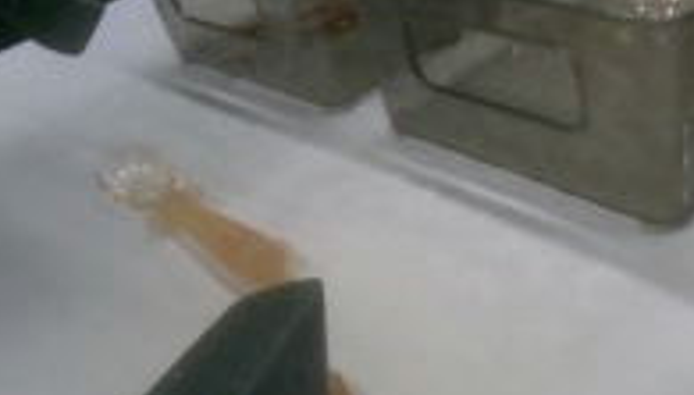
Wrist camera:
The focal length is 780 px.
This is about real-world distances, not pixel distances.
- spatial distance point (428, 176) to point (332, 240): 49 millimeters
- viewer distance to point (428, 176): 319 millimeters
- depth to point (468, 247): 276 millimeters
